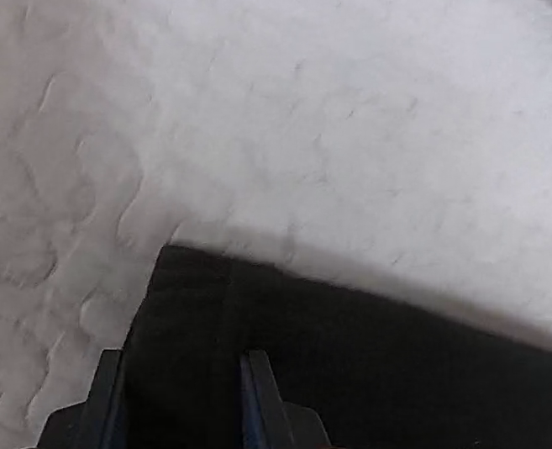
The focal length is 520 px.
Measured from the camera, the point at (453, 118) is 0.256 m away.
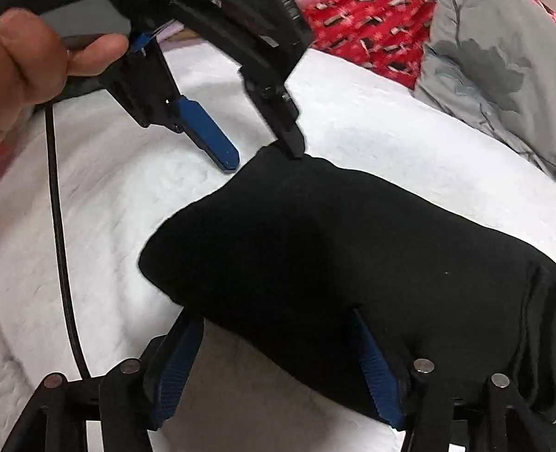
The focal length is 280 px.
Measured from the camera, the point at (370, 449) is 0.098 m away.
